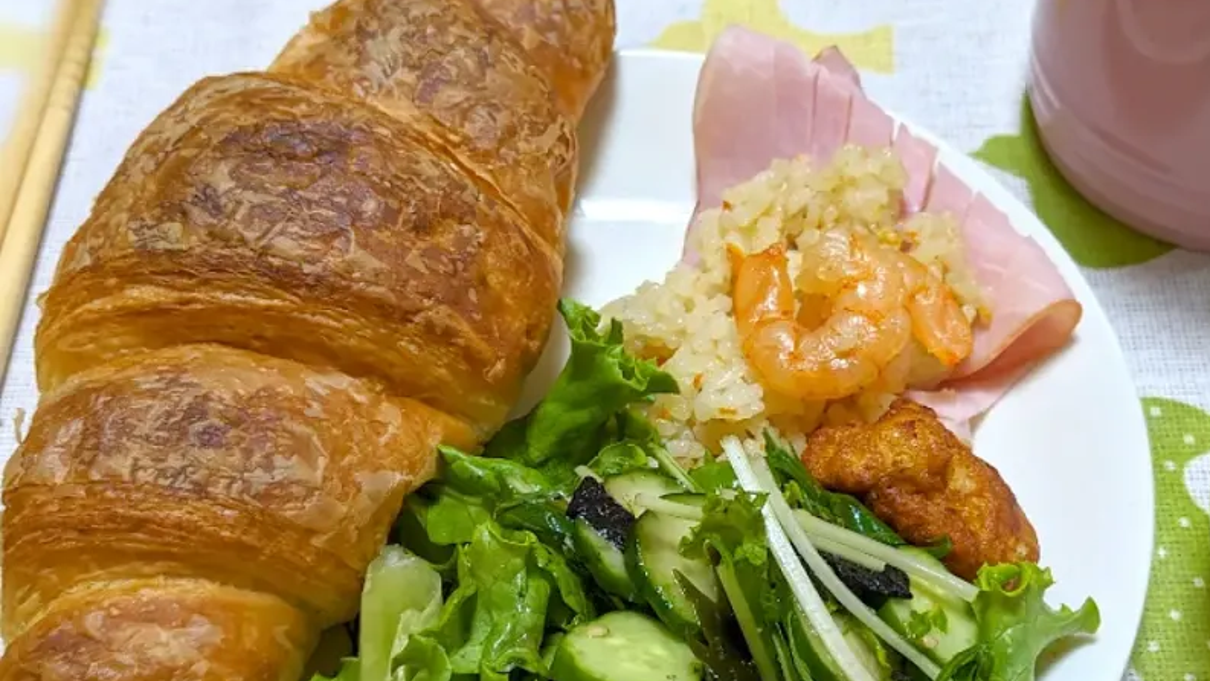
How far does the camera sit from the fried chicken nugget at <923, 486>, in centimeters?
approximately 39.4 centimeters

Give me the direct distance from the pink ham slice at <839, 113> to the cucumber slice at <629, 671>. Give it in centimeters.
approximately 14.6 centimeters

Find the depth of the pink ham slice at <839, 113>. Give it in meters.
approximately 0.448 meters

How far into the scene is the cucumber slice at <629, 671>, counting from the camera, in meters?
approximately 0.359 meters

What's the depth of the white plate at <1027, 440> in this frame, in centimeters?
approximately 41.4 centimeters

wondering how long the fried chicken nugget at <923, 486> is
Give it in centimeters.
approximately 4.8 centimeters

